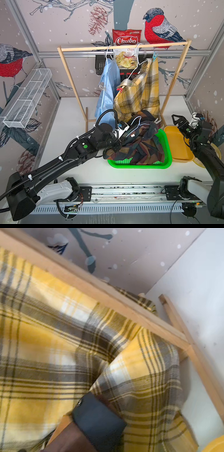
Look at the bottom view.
Question: Would you say the dark sleeve cuff at pixel (98, 419) is wider than 0.08 m? (Y/N)
Answer: N.

